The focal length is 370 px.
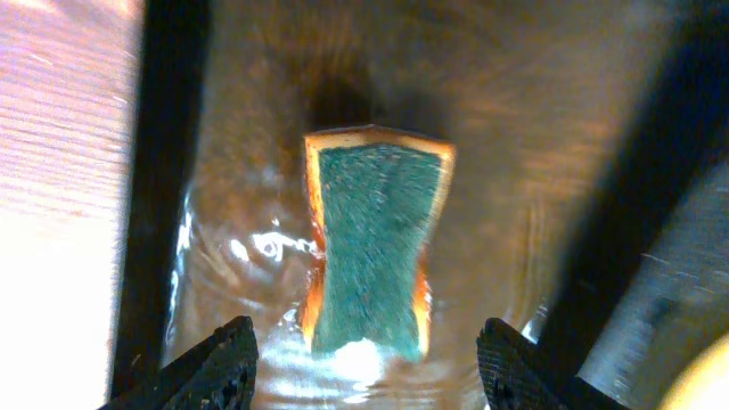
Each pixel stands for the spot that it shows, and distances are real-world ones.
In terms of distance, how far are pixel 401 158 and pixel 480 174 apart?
0.051 meters

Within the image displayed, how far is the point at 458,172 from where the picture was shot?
0.525ft

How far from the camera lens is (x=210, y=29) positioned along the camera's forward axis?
0.131 m

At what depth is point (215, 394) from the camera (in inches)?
2.93

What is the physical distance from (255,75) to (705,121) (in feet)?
0.554

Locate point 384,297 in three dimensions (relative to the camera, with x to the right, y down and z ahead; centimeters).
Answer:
(0.6, 3.6, 14.3)

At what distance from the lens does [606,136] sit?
0.160 m

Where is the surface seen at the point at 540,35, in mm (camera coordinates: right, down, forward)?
(67, -66, 143)

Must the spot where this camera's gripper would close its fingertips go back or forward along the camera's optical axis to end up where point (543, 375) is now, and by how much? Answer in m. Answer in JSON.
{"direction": "back", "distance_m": 0.030}

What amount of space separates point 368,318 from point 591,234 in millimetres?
110

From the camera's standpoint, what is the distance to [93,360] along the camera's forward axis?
180 mm

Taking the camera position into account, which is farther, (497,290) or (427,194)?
(497,290)

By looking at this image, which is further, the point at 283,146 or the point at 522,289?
the point at 522,289

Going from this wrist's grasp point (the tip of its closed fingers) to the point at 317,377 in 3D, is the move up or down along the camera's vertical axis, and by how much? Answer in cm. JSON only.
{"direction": "down", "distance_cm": 5.6}

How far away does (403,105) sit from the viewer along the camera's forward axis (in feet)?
0.487

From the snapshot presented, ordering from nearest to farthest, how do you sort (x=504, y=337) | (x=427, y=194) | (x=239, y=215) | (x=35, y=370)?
(x=504, y=337) → (x=427, y=194) → (x=239, y=215) → (x=35, y=370)

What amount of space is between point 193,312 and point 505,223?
0.151 metres

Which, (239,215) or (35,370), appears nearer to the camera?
(239,215)

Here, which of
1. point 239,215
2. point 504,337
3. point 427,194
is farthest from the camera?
point 239,215

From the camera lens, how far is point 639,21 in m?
0.144

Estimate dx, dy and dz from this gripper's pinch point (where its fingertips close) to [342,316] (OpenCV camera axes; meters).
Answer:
(-0.009, 0.010, 0.050)

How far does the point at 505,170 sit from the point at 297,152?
0.293ft

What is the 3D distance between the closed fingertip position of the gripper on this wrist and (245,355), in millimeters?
30

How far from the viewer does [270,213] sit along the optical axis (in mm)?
159

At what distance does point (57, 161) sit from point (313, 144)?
108 millimetres

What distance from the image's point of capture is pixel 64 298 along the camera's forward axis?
16.7 cm

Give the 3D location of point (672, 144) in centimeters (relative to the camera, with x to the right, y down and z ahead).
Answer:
(12.1, -2.4, 14.5)
